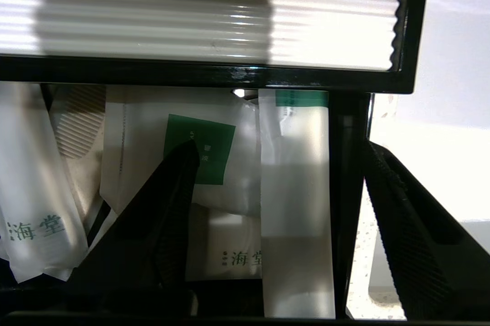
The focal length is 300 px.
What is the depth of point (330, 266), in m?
0.13
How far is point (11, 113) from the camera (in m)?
0.12
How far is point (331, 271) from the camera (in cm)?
12.8
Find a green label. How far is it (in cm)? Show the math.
Position in the image: (288, 98)
Edge pixels: (276, 98), (327, 98)
Apparent size = 327 - 276 = 51 px
Physical size: about 2.0 cm
Depth = focal length * physical size / apparent size = 300 * 2.0 / 51 = 11.8 cm
